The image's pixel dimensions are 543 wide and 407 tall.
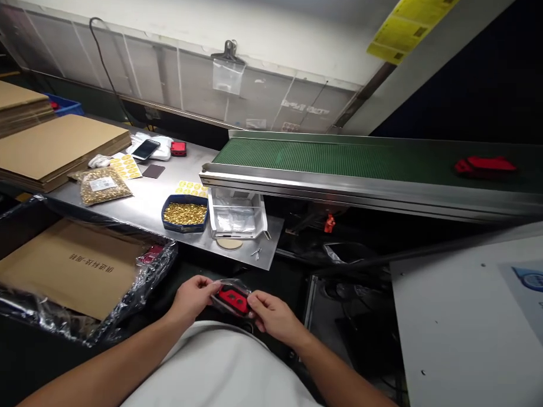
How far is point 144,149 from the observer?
772 millimetres

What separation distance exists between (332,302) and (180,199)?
1.233 metres

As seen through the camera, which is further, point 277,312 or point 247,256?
point 247,256

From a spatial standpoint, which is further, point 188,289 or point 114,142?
point 114,142

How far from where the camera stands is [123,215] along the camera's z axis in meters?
0.573

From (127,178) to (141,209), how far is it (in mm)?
231

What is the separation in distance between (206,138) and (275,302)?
1.242 metres

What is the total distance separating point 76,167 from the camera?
0.587 m

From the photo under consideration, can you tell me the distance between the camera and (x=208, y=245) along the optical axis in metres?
0.627

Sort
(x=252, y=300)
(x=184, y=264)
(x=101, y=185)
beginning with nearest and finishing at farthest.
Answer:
1. (x=252, y=300)
2. (x=101, y=185)
3. (x=184, y=264)

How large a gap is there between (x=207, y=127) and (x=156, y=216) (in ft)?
3.017

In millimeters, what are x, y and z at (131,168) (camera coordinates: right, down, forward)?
(-623, -208, 704)

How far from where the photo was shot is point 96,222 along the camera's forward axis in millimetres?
548

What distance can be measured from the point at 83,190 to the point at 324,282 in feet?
4.783

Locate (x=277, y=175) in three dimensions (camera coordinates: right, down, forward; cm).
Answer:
(1.5, -12.3, 63.4)

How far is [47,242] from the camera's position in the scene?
0.523 m

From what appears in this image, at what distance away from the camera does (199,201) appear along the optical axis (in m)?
0.663

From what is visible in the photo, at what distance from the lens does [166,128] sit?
1.153 m

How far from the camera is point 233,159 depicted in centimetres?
69.1

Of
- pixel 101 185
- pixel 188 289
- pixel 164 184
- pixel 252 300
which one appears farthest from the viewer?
pixel 164 184

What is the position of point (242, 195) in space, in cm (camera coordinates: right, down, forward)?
(-13.4, -4.7, 81.3)

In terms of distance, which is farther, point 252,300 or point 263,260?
point 263,260

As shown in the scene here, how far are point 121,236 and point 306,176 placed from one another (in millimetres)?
738
